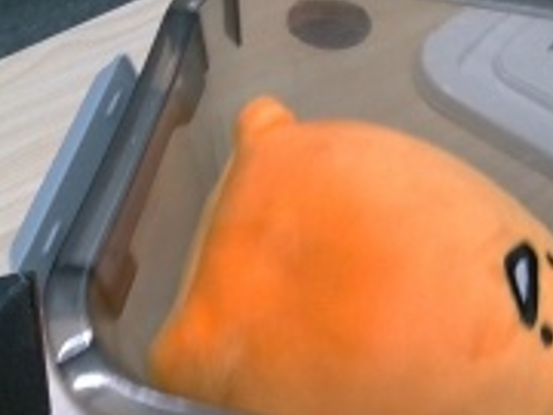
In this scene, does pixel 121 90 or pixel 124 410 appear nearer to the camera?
pixel 124 410

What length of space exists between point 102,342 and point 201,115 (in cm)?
10.0

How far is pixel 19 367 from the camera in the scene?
8.5 cm

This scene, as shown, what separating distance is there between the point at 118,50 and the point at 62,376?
283 millimetres

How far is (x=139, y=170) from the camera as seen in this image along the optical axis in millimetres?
181

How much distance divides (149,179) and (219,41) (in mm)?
69

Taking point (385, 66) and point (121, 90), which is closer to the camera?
point (121, 90)

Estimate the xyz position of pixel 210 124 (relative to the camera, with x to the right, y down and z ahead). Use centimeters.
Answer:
(-2.3, -2.8, 23.3)

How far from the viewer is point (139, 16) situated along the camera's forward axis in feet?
1.344

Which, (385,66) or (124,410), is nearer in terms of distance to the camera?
(124,410)

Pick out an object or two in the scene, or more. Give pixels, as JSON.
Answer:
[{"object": "orange toy", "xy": [364, 302]}]

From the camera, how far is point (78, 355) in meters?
0.142

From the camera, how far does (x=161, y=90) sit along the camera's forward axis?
0.200 metres

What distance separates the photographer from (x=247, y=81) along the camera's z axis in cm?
24.9

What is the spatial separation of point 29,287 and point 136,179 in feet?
0.304

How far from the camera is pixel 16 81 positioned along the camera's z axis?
374mm

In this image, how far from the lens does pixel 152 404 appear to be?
0.141 metres

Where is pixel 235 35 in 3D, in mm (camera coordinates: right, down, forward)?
(-14, -59, 237)
